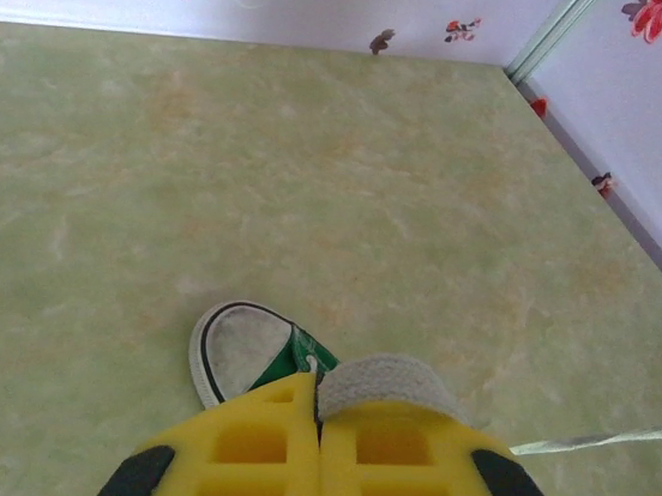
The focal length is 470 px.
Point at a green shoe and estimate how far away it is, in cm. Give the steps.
Position in the image: (247, 348)
Edge pixels: (190, 363), (301, 329)
Apparent size = sqrt((301 - 190)**2 + (363 - 329)**2) = 116 px
Actual size ~ 8.0 cm
Depth = focal length * actual size / apparent size = 470 * 8.0 / 116 = 32.4 cm
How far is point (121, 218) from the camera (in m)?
0.38
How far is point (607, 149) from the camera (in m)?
0.74
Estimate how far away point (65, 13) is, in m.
0.46
